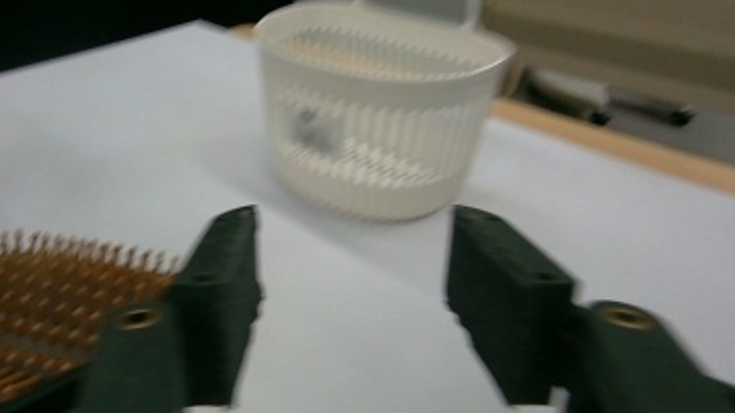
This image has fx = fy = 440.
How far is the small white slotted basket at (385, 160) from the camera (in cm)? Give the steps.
True size ~ 13.9 cm
Opposite edges: (267, 107), (499, 82)
Size in the image = sqrt((499 - 267)**2 + (107 - 82)**2) = 233 px
Distance from the camera = focal length * true size / size in the image = 440 * 13.9 / 233 = 26.2 cm
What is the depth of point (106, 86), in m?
0.451
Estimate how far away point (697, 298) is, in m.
0.242
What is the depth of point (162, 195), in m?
0.306
